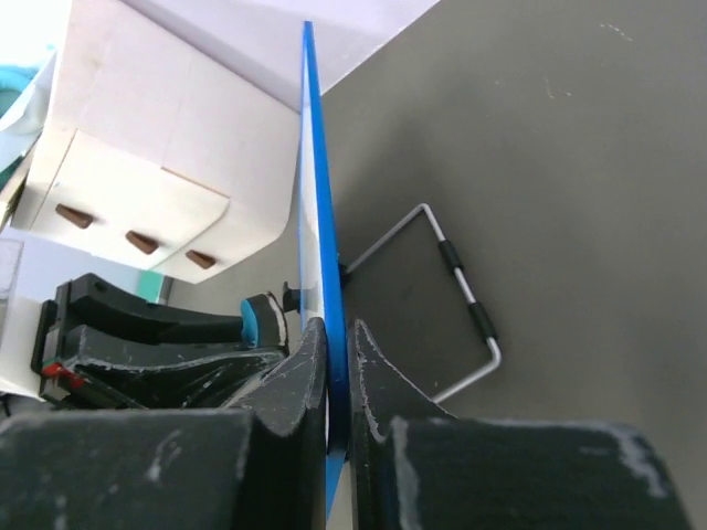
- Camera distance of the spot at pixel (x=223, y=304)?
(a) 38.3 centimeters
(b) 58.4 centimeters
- (b) 58.4 centimeters
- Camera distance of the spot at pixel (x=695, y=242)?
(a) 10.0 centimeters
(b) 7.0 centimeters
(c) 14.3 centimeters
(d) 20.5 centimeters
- (d) 20.5 centimeters
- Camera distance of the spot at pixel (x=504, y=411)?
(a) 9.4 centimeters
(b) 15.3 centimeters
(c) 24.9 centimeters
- (c) 24.9 centimeters
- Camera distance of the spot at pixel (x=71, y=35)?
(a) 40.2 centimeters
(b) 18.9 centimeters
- (a) 40.2 centimeters
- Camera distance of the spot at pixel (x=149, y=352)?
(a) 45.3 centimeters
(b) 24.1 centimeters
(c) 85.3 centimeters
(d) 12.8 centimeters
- (b) 24.1 centimeters
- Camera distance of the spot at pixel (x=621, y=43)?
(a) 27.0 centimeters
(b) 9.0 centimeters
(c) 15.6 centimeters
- (a) 27.0 centimeters
